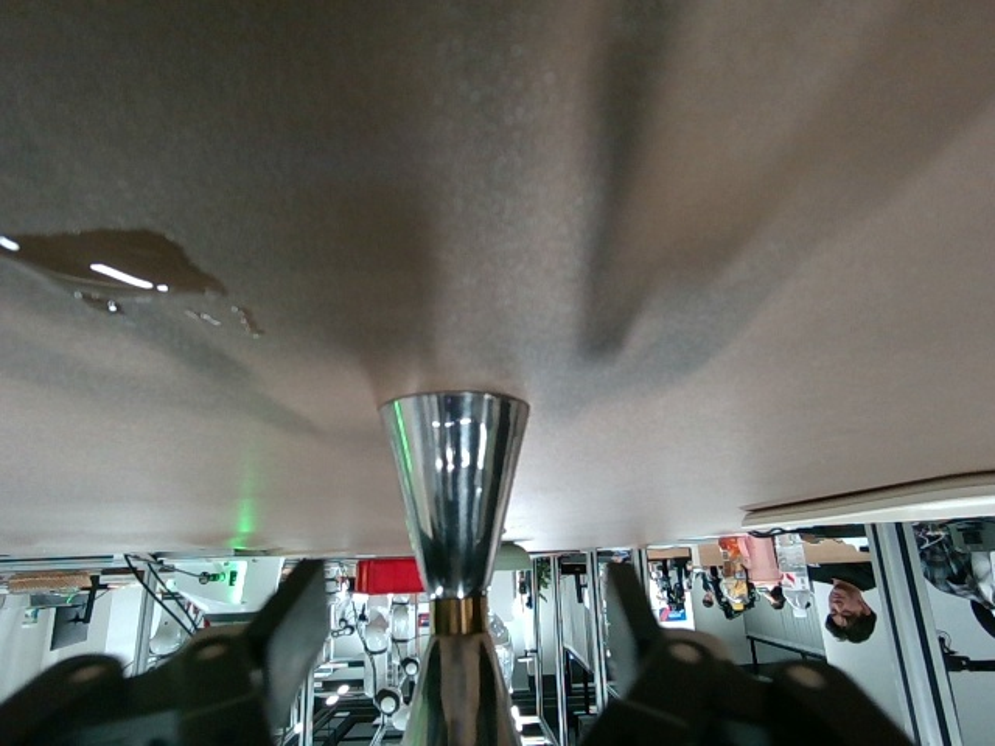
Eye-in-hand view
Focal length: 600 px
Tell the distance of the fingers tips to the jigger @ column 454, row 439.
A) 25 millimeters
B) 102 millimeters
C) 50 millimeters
C
